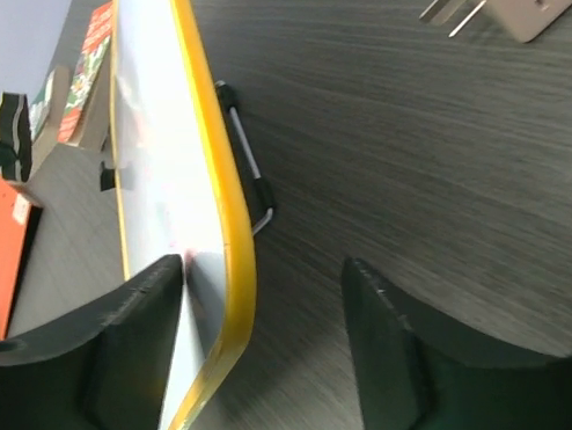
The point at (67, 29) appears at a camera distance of 82.5 centimetres.
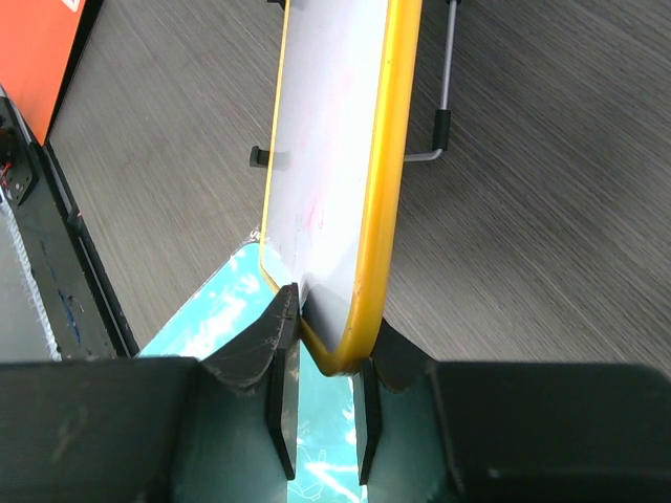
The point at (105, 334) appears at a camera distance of 50.2 centimetres.
